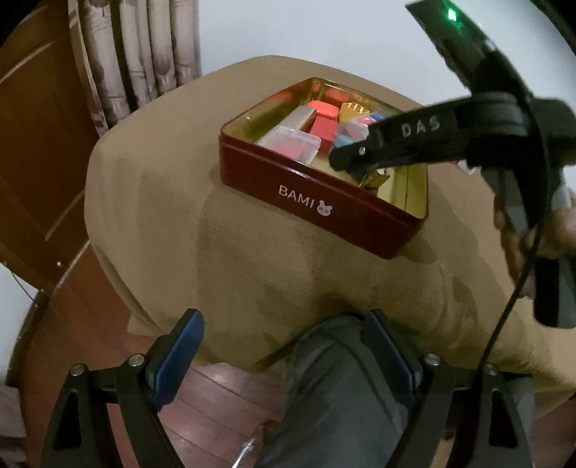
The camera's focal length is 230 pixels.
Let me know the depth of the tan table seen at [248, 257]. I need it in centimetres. 18.8
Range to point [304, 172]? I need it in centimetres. 15.1
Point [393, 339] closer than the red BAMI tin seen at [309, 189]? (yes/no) Yes.
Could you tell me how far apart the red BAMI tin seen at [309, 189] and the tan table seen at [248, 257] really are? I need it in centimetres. 7.4
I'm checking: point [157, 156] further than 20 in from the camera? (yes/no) No.
